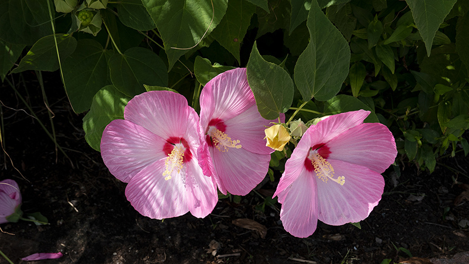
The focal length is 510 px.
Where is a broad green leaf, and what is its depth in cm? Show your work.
Pixel: (269, 85)
Endpoints: (254, 43), (280, 112)
Apparent size = sqrt((280 - 254)**2 + (112 - 43)**2) = 74 px
Physical size ~ 9.5 cm
Distance from the camera = focal length * physical size / apparent size = 510 * 9.5 / 74 = 65.5 cm
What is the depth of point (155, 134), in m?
0.736
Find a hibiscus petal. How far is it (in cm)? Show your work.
Pixel: (349, 194)
Endpoints: (318, 217), (378, 173)
Apparent size = sqrt((378 - 318)**2 + (217 - 173)**2) = 74 px
Physical size ~ 10.7 cm
Distance from the camera = focal length * physical size / apparent size = 510 * 10.7 / 74 = 73.7 cm
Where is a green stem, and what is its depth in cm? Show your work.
Pixel: (112, 38)
Endpoints: (102, 20), (121, 54)
Apparent size = sqrt((121 - 102)**2 + (54 - 20)**2) = 39 px
Physical size ~ 6.4 cm
Distance from the camera = focal length * physical size / apparent size = 510 * 6.4 / 39 = 83.7 cm
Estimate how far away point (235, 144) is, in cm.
71.4
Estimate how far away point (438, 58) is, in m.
1.040
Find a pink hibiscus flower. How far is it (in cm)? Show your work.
Pixel: (335, 172)
Endpoints: (285, 229), (378, 123)
Apparent size = sqrt((378 - 285)**2 + (229 - 123)**2) = 141 px
Physical size ~ 19.9 cm
Distance from the camera = focal length * physical size / apparent size = 510 * 19.9 / 141 = 72.0 cm
